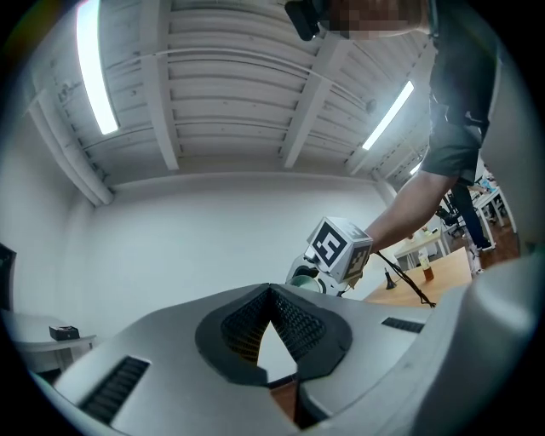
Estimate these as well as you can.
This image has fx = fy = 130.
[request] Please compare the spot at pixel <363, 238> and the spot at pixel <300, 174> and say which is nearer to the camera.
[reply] The spot at pixel <363, 238>.
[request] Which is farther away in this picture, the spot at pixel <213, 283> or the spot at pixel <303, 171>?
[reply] The spot at pixel <303, 171>.
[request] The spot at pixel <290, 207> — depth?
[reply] 176 centimetres.
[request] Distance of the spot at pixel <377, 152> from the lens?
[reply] 232 centimetres.
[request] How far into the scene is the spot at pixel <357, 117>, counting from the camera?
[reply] 154 centimetres.
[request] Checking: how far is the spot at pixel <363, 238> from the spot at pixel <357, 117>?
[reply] 246 centimetres.
